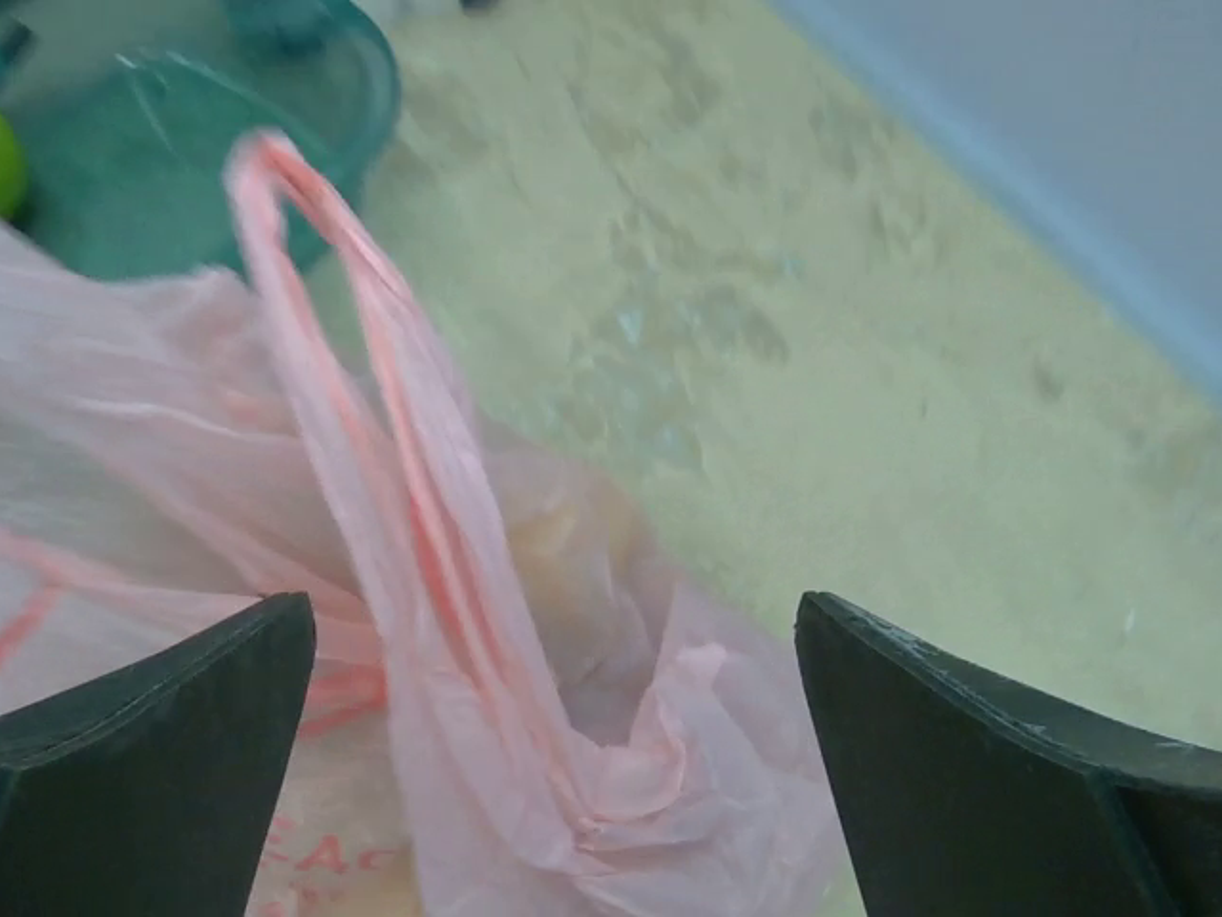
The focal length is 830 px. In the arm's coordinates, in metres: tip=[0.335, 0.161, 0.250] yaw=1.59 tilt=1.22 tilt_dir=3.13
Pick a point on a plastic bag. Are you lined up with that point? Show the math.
Plastic bag: pixel (100, 457)
Where the gripper would land if lowered vertically: (538, 672)
Gap right in the image ≈ -0.107 m
Gap up in the image ≈ 0.046 m
Image right, in the arm's axes = (cos(yaw), sin(yaw)) = (cos(1.59), sin(1.59)) = (-0.019, 1.000)
Image up, in the arm's axes = (-sin(yaw), cos(yaw)) = (-1.000, -0.019)
Move = gap right × image right + gap up × image up = -0.107 × (-0.019, 1.000) + 0.046 × (-1.000, -0.019) = (-0.044, -0.108) m
Target = tip + move = (0.335, 0.161) + (-0.044, -0.108) = (0.291, 0.053) m
Distance to move = √((-0.044)² + (-0.108)²) = 0.117 m
Lined up (within 0.02 m)? 0.117 ≥ 0.02, so no
